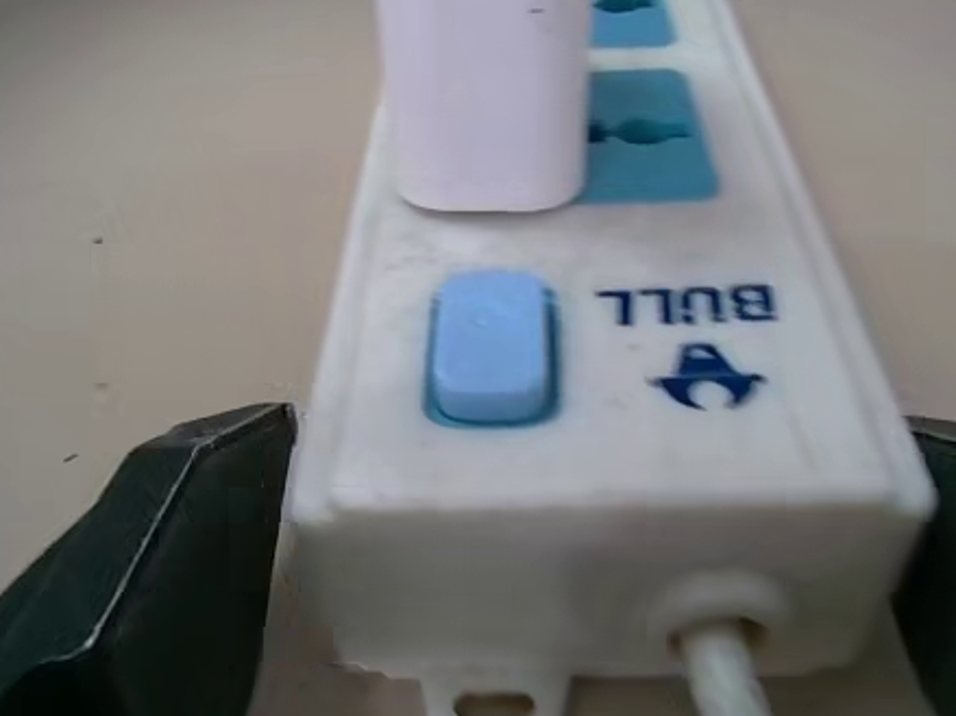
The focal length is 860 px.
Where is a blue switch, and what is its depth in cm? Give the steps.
Location: (488, 351)
Endpoints: (427, 348), (556, 348)
Size in pixels = 556 - 427 = 129 px
True size ≈ 1.3 cm
Distance = focal length · true size / size in pixels = 860 · 1.3 / 129 = 8.7 cm
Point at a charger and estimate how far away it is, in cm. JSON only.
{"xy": [475, 22], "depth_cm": 8.9}
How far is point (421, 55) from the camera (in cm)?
9.3
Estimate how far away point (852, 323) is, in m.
0.088
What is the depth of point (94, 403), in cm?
13.2
